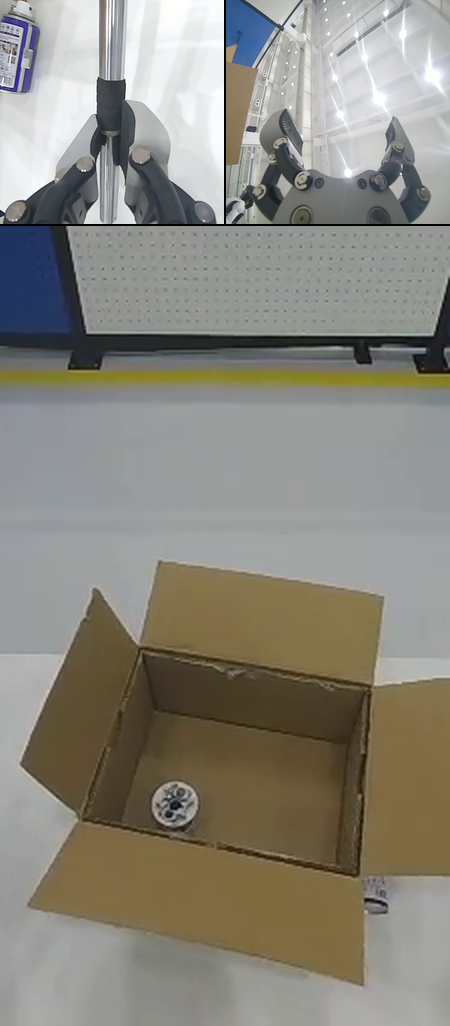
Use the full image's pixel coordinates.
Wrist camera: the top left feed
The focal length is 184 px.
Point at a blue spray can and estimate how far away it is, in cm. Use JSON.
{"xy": [16, 53], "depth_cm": 23.5}
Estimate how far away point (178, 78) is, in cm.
17.6
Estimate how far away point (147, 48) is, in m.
0.187
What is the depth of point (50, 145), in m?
0.257
